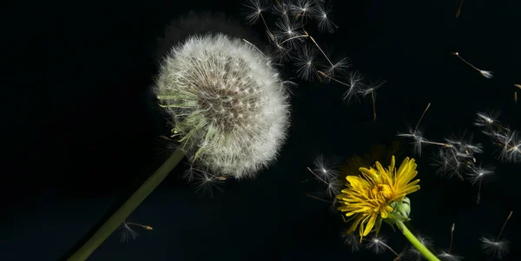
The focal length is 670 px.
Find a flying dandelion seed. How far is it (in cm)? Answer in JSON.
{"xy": [326, 176], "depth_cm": 22.1}
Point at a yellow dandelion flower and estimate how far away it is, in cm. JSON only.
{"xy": [379, 196], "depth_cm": 20.3}
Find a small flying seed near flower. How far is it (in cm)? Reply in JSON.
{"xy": [481, 71], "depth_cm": 21.6}
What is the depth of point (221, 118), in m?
0.203
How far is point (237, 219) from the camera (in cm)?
22.5
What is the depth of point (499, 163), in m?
0.221
